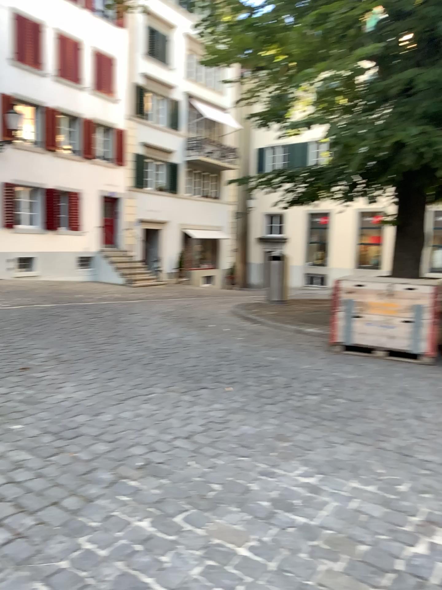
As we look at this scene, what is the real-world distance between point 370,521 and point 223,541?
0.73 m

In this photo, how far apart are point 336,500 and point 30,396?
2.50 meters

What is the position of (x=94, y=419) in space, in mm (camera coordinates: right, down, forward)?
(-875, 911, 3408)

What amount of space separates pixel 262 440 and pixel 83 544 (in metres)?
1.46

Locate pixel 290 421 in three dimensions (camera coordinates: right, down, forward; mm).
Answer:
(512, 973, 3576)

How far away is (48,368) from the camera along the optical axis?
462 centimetres

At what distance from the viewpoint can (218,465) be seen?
2.79m

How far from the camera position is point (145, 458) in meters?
2.83

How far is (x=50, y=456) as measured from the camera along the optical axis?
282 centimetres

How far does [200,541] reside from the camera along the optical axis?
2074mm

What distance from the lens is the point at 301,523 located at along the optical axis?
7.40ft

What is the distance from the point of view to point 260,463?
2854mm

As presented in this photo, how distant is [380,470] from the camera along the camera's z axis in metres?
2.87

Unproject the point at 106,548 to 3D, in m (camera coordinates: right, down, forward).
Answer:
(-0.46, 1.05, 1.99)

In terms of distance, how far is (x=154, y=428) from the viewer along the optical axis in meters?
3.30
